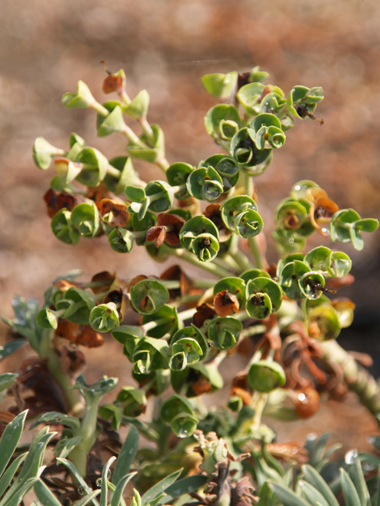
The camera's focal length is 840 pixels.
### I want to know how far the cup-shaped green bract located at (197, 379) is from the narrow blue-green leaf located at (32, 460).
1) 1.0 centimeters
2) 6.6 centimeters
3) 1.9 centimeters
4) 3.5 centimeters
2

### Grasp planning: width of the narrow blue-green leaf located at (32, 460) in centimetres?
0.5 centimeters

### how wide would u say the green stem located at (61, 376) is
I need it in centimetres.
0.5 centimeters

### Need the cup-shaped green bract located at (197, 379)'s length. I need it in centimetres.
1.8 centimeters

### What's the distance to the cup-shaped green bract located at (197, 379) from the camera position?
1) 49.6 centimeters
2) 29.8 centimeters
2

